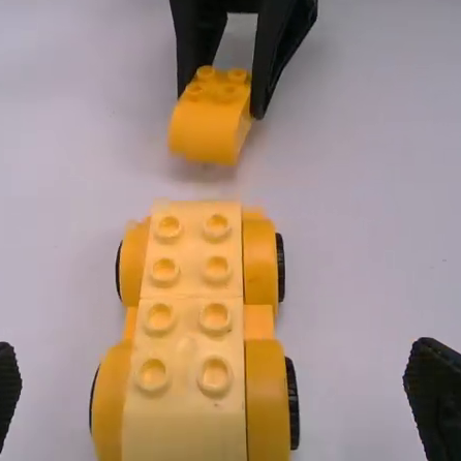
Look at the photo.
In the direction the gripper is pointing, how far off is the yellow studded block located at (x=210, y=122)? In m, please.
0.106
